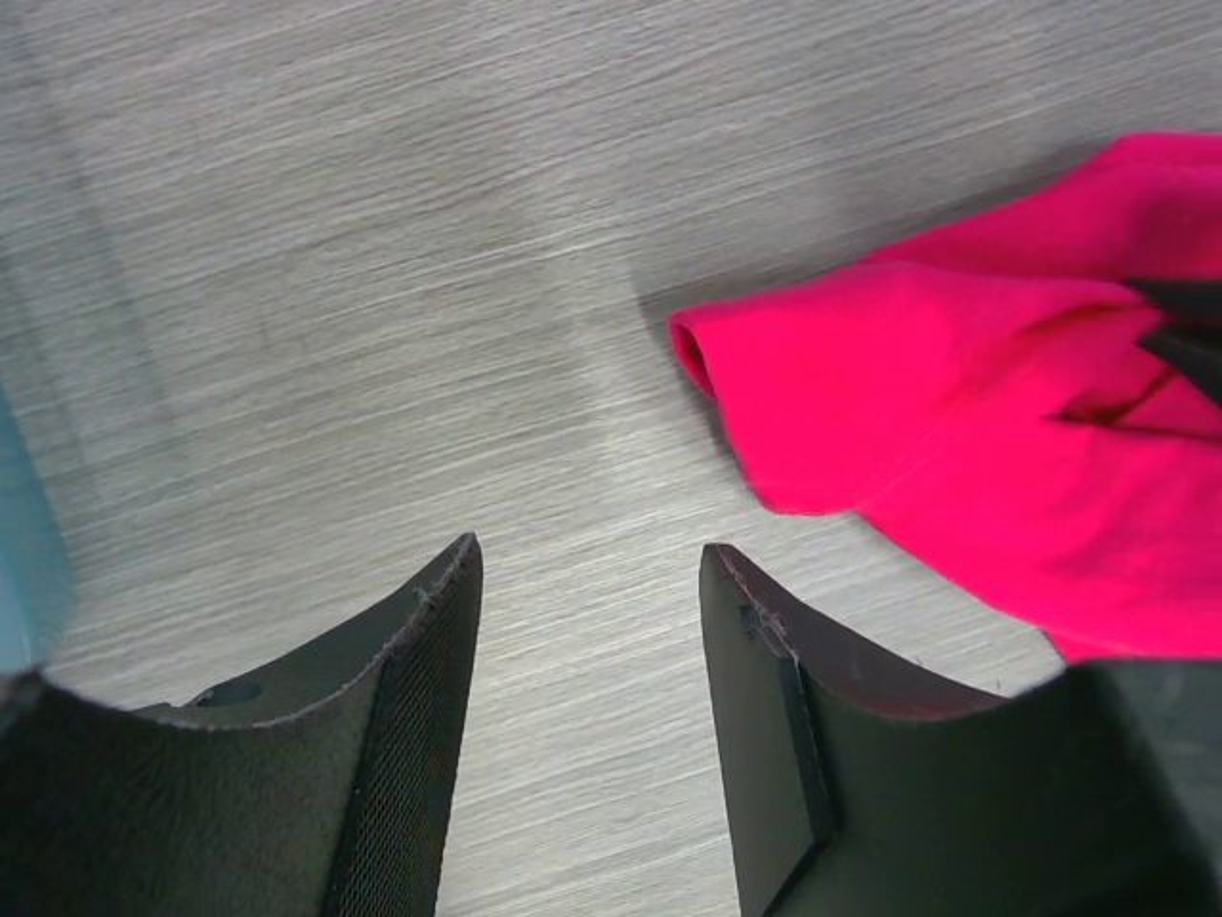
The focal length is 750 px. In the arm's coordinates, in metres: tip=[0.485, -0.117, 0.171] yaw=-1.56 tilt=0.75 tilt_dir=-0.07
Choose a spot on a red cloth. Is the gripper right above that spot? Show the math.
Red cloth: at (957, 390)
Spot straight below the gripper: (570, 460)
Gap right in the image ≈ 0.130 m
Gap up in the image ≈ 0.029 m
Image right, in the arm's axes = (cos(yaw), sin(yaw)) = (cos(-1.56), sin(-1.56)) = (0.011, -1.000)
Image up, in the arm's axes = (-sin(yaw), cos(yaw)) = (1.000, 0.011)
Move = gap right × image right + gap up × image up = 0.130 × (0.011, -1.000) + 0.029 × (1.000, 0.011) = (0.030, -0.130) m
Goal = tip + move = (0.485, -0.117) + (0.030, -0.130) = (0.515, -0.247) m
Distance to move = √(0.030² + (-0.130)²) = 0.133 m
Lined up (within 0.02 m)? 0.133 ≥ 0.02, so no
